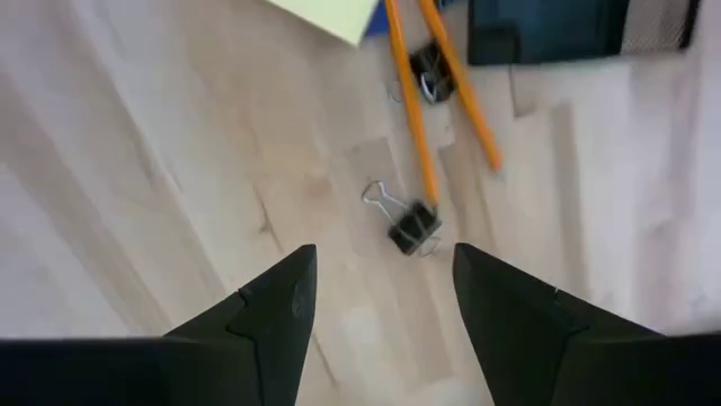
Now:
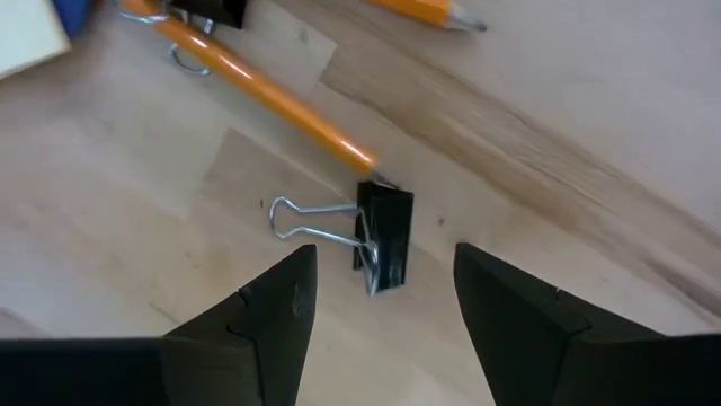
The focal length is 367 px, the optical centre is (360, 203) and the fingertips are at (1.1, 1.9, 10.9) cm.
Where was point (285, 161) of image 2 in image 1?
[395, 169]
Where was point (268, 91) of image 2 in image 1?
[421, 137]
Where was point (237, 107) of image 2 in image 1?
[397, 131]
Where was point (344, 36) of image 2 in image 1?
[459, 142]
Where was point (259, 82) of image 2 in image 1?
[420, 130]
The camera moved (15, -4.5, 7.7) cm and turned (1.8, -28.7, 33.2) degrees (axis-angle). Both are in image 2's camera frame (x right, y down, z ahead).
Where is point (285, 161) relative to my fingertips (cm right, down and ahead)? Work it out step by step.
Match in image 1: (395, 169)
Lens distortion: small
Without the rotation = (395, 169) rotated by (-1.8, 28.7, -33.2) degrees = (568, 101)
Shift in x = 568 - 285 = 283 px
Pixels from centre = 568 - 360 = 208 px
Depth = (focal length * move right - pixels from centre * move ahead) / shift = (367 * 15 - 208 * 7.7) / 283 = (5505 - 1601.6) / 283 = 3903.4 / 283 = 13.8 cm
Right of the camera = (x - centre x) * depth / focal length = (285 - 360) * 13.8 / 367 = -2.8 cm
Down from the camera = (y - centre y) * depth / focal length = (161 - 203) * 13.8 / 367 = -1.6 cm
Offset = (right, down, depth) - fingertips = (-2.8, -1.6, 13.8) - (1.1, 1.9, 10.9) = (-3.9, -3.5, 2.9) cm
Between the fingers? no
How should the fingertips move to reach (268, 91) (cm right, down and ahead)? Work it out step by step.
Match in image 1: (421, 137)
Lens distortion: small
Without the rotation = (421, 137) rotated by (-1.8, 28.7, -33.2) degrees = (575, 50)
Shift in x = 575 - 268 = 307 px
Pixels from centre = 575 - 360 = 215 px
Depth = (focal length * move right - pixels from centre * move ahead) / shift = (367 * 15 - 215 * 7.7) / 307 = (5505 - 1655.5) / 307 = 3849.5 / 307 = 12.5 cm
Right of the camera = (x - centre x) * depth / focal length = (268 - 360) * 12.5 / 367 = -3.1 cm
Down from the camera = (y - centre y) * depth / focal length = (91 - 203) * 12.5 / 367 = -3.8 cm
Offset = (right, down, depth) - fingertips = (-3.1, -3.8, 12.5) - (1.1, 1.9, 10.9) = (-4.2, -5.7, 1.6) cm
Between the fingers? no
